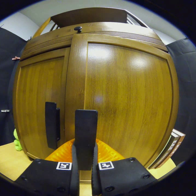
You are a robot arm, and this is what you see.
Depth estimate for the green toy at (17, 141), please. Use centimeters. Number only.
29.9
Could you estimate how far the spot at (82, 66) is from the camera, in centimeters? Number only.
15.5
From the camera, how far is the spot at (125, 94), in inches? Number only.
6.4
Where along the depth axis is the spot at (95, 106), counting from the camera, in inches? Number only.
6.3
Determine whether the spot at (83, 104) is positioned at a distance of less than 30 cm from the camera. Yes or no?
yes
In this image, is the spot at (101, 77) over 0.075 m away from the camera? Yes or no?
yes
